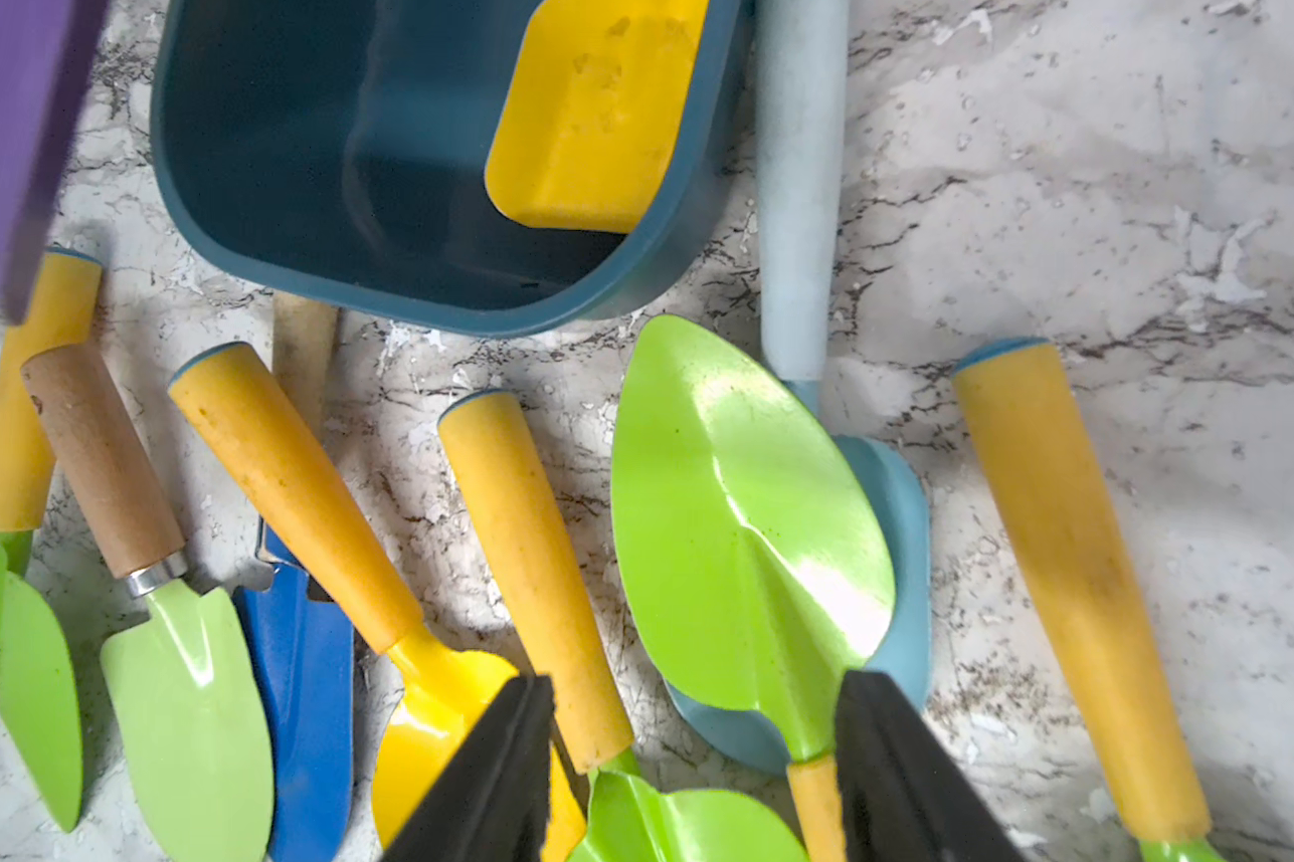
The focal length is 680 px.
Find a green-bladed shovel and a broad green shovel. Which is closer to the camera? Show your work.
Green-bladed shovel: at (180, 677), depth ≈ 24.6 cm
Broad green shovel: at (756, 573), depth ≈ 18.5 cm
Comparison: 18.5 < 24.6
Closer: broad green shovel
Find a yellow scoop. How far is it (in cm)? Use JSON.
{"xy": [595, 103], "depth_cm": 21.2}
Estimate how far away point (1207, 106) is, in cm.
17.5
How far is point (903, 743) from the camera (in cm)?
7.8
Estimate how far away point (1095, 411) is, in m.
0.176
